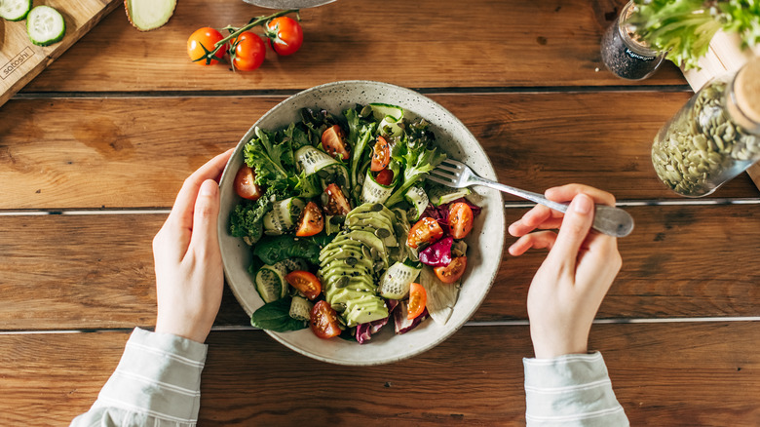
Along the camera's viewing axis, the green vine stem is 62 centimeters out.
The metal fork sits 56 centimeters from the camera.
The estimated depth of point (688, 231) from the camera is 64 centimeters.
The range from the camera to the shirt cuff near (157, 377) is 53 centimeters.
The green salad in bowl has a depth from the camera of 57 centimeters.
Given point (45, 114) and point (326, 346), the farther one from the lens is point (45, 114).
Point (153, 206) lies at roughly 62 centimeters from the camera.
